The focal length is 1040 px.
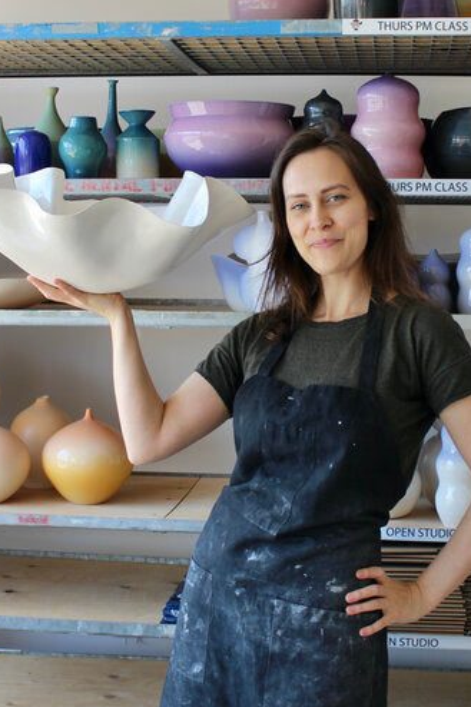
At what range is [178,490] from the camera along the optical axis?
2.53 meters

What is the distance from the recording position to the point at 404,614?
150 cm

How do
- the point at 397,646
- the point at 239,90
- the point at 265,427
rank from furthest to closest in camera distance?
the point at 239,90 > the point at 397,646 > the point at 265,427

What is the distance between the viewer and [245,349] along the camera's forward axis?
1.65m

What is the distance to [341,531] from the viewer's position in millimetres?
1478

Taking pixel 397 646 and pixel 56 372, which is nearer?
pixel 397 646

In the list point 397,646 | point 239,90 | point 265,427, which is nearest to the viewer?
point 265,427

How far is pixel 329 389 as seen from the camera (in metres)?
1.48

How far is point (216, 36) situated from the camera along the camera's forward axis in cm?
212

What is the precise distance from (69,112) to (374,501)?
5.50 feet

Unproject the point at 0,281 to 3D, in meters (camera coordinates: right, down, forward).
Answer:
(-0.53, -0.16, 2.33)

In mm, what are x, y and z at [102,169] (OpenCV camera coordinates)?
(-302, -417, 2356)

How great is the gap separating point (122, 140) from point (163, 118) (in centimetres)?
51

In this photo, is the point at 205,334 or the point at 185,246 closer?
the point at 185,246

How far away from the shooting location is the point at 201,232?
1.53 meters

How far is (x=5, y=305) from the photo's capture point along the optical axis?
2.39 m

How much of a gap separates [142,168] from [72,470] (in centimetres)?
69

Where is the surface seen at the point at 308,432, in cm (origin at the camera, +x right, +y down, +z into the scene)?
(10, 11, 148)

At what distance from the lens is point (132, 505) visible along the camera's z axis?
234 centimetres

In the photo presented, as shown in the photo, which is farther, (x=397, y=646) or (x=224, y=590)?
(x=397, y=646)

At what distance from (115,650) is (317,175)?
1.73 metres

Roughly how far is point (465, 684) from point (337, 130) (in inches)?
61.2

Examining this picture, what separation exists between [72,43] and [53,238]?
39.0 inches
